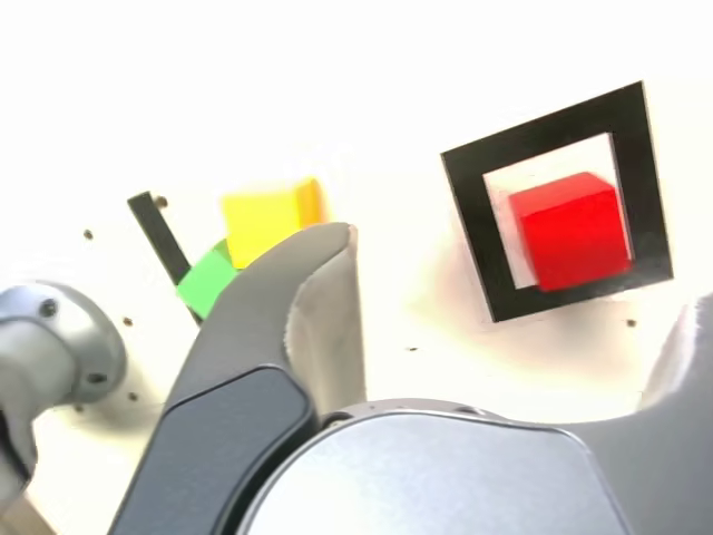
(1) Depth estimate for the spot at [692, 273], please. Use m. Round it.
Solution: Approximately 0.23 meters.
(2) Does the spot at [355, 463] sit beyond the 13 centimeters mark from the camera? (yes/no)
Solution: No.
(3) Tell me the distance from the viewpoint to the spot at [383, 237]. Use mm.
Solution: Approximately 253 millimeters.
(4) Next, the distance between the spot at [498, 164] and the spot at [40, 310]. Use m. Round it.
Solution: Approximately 0.31 meters.
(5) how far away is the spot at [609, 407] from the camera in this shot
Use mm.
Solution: Approximately 270 millimeters.
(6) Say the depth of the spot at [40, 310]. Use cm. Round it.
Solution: Approximately 30 centimeters.
